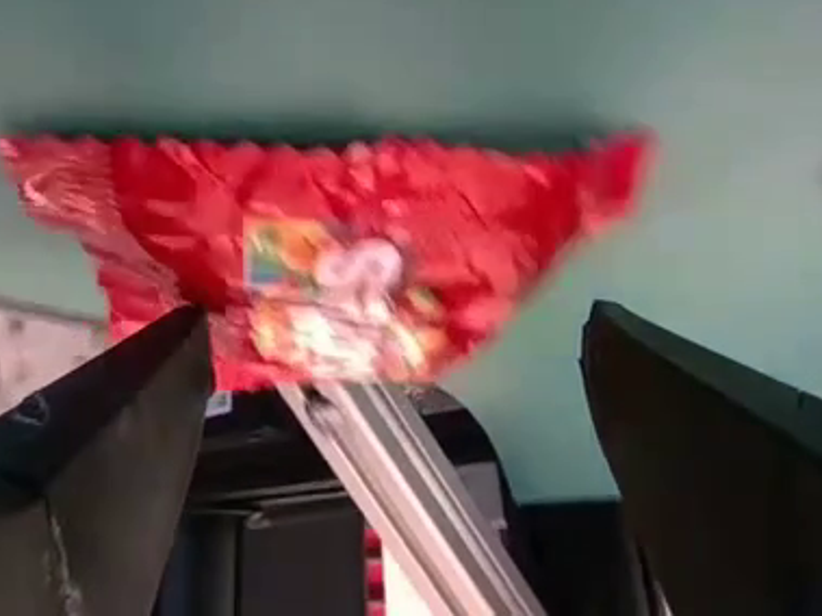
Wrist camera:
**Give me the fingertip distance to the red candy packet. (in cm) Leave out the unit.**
1.7

